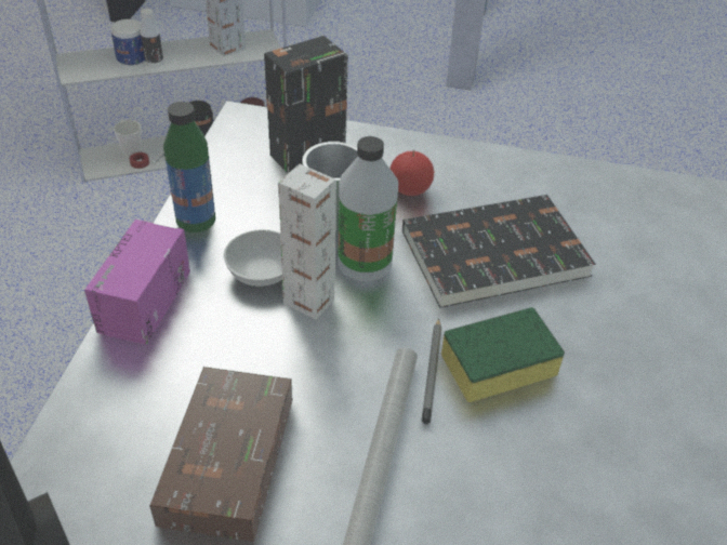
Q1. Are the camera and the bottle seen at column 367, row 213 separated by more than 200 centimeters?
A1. No.

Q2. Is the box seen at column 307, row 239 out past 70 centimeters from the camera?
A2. Yes.

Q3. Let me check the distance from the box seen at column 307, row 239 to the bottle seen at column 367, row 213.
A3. 8.9 centimeters.

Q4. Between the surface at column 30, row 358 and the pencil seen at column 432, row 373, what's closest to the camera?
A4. The pencil seen at column 432, row 373.

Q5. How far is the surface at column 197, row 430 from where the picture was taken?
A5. 83.7 centimeters.

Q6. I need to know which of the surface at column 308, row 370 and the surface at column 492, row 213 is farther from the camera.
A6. The surface at column 492, row 213.

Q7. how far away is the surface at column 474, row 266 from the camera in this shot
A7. 103.9 centimeters.

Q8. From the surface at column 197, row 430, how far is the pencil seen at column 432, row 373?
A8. 26.0 centimeters.

